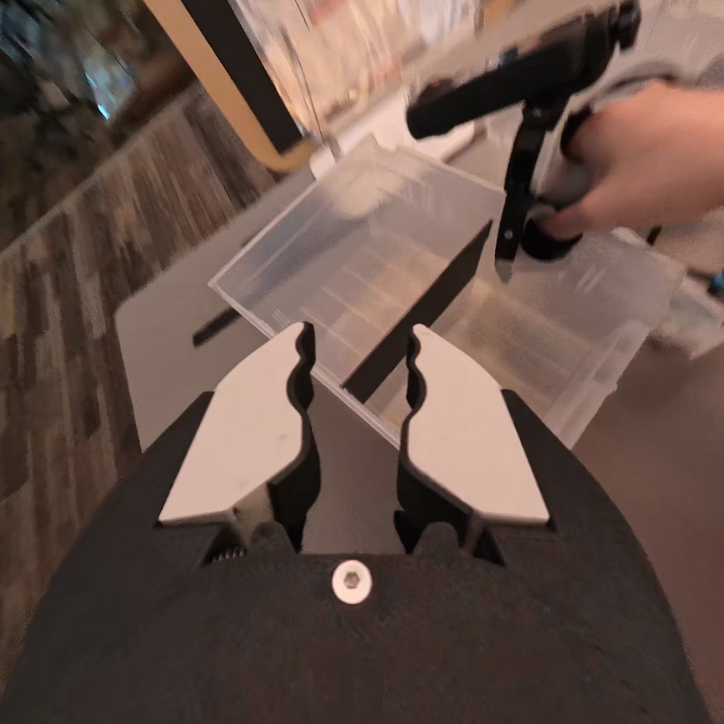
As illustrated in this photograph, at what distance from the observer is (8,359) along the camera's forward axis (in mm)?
1966

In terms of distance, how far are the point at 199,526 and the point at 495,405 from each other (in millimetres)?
72

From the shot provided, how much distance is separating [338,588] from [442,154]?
542 mm

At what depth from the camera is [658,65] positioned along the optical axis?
1.123 ft

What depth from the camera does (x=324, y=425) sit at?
41.4cm

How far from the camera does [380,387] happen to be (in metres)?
0.35

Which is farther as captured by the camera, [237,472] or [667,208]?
[667,208]

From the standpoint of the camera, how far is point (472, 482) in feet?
0.23

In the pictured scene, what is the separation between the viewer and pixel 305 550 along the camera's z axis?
0.38 metres

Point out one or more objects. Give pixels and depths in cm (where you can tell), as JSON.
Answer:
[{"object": "clear bin", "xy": [459, 306]}, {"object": "table", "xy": [674, 490], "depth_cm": 29.4}, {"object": "divider strip", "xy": [421, 318]}]

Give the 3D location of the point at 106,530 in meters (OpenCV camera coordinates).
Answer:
(-0.046, 0.030, 0.062)

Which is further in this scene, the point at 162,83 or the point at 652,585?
the point at 162,83

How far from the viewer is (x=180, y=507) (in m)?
0.07

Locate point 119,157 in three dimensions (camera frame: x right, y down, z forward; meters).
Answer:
(-1.641, -1.392, 2.210)

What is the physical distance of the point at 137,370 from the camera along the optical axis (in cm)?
54.3

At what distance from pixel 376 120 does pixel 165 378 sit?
52.6 centimetres

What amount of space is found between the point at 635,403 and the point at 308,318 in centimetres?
35.0

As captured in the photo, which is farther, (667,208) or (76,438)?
(76,438)
